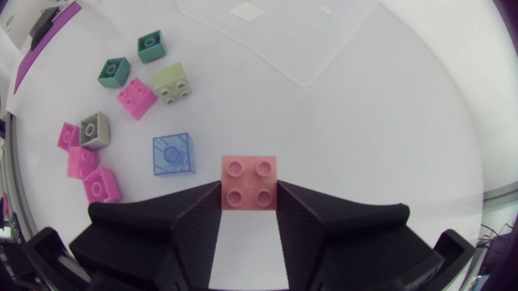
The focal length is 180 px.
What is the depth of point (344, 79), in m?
0.200
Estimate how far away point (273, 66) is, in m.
0.195
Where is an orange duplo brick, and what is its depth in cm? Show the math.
Pixel: (248, 179)
Endpoints: (249, 156), (249, 209)
Span in the image = 209 - 156 = 53 px
Actual span ≈ 3.0 cm
Depth = focal length × actual span / span in the image = 180 × 3.0 / 53 = 10.2 cm
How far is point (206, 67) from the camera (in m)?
0.188
